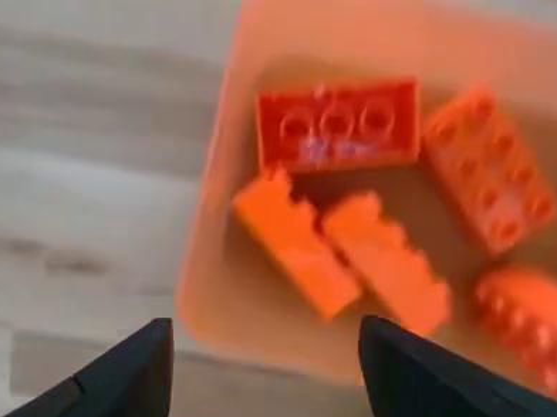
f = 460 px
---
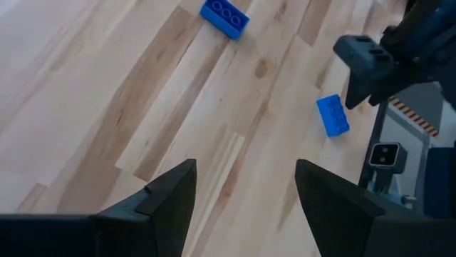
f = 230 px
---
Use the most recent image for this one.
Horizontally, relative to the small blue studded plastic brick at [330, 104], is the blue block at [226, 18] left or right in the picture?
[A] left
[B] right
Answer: A
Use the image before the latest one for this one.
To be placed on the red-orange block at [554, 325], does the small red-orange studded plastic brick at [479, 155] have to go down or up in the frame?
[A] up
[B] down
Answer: B
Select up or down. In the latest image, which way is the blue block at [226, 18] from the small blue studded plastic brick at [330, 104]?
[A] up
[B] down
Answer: A
